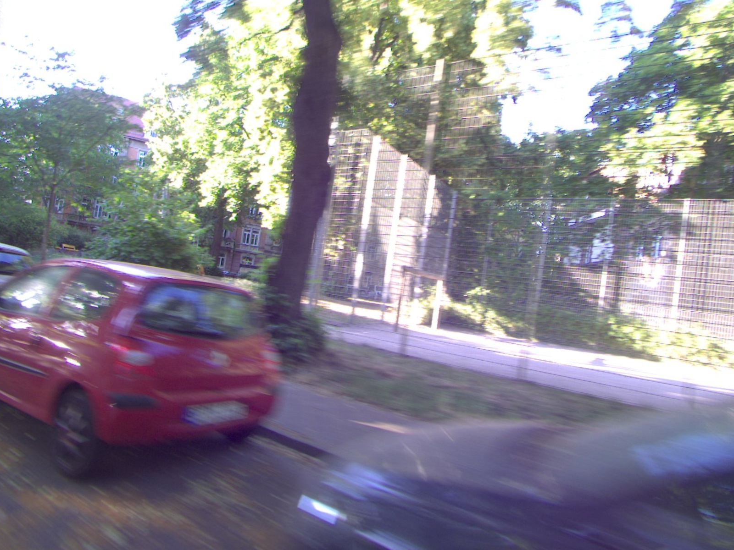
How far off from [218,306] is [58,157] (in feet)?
43.8

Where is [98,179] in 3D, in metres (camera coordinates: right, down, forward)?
(-7.75, -2.65, 13.52)

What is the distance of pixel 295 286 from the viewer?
758 cm

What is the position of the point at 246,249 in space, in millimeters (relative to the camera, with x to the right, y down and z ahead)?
(-16185, -3322, 62012)

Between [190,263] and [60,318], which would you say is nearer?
[60,318]

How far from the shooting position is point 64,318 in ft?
11.5

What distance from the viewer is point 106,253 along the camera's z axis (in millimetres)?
15645

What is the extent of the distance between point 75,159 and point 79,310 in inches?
428

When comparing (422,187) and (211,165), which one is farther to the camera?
(211,165)

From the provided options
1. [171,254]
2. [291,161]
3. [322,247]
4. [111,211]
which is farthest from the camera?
[111,211]

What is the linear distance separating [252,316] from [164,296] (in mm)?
821

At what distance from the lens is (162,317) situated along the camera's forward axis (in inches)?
137

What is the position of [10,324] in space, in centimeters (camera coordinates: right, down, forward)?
(-294, 40, 386)

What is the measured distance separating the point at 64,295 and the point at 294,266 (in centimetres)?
403

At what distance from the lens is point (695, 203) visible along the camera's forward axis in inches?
274

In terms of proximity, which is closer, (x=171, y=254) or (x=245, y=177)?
(x=171, y=254)

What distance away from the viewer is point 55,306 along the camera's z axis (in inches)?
146

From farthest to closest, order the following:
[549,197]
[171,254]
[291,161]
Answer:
[171,254], [549,197], [291,161]

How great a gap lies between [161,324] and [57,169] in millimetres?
12789

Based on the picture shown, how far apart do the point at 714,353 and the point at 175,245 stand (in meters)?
19.1

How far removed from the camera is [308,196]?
708cm

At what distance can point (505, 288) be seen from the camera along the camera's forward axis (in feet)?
66.5

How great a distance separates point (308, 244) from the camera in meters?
7.40
